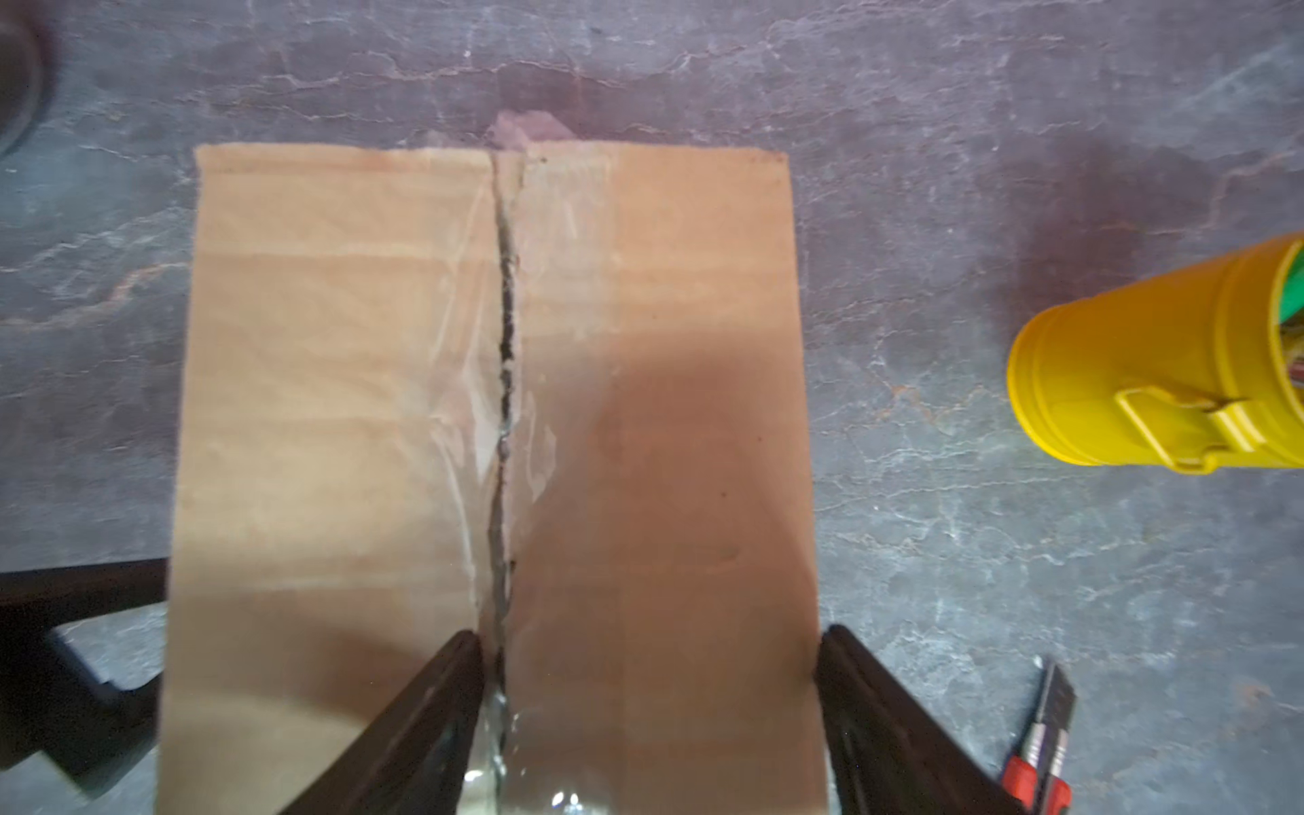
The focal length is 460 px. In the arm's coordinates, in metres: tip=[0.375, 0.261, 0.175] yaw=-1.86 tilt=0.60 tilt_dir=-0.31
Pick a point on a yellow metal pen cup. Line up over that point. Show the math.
Yellow metal pen cup: pixel (1148, 371)
Spot straight below the gripper: (638, 658)
Error right in the picture ≈ 0.227 m
Error up in the picture ≈ 0.073 m
Picture right, in the arm's axes = (cos(yaw), sin(yaw)) = (cos(-1.86), sin(-1.86)) = (-0.285, -0.958)
Picture up, in the arm's axes = (-sin(yaw), cos(yaw)) = (0.958, -0.285)
Move = error right × picture right + error up × picture up = 0.227 × (-0.285, -0.958) + 0.073 × (0.958, -0.285) = (0.005, -0.238) m
Goal = tip + move = (0.375, 0.261) + (0.005, -0.238) = (0.380, 0.023) m
Length of the move = √(0.005² + (-0.238)²) = 0.238 m
Lined up before the move (within 0.02 m)? 0.238 ≥ 0.02, so no
